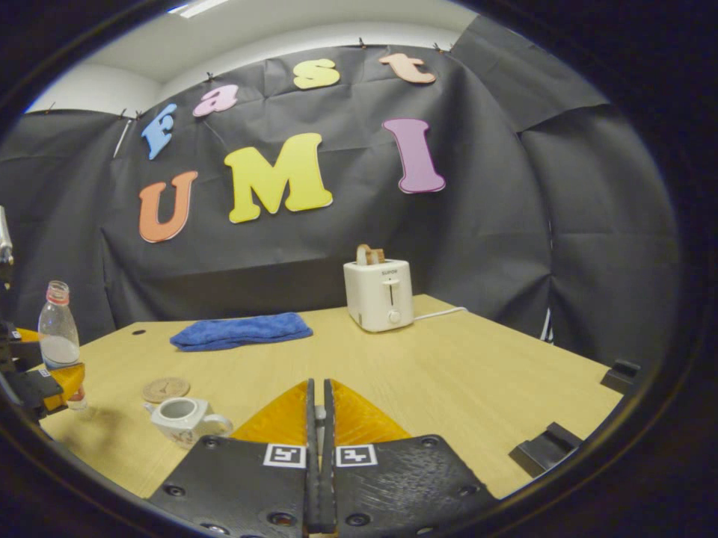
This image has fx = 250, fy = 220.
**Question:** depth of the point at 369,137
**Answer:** about 72.9 cm

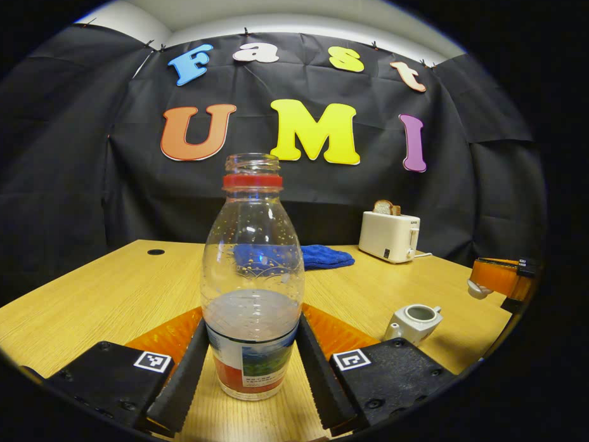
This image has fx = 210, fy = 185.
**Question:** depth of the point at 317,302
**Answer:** about 32.2 cm

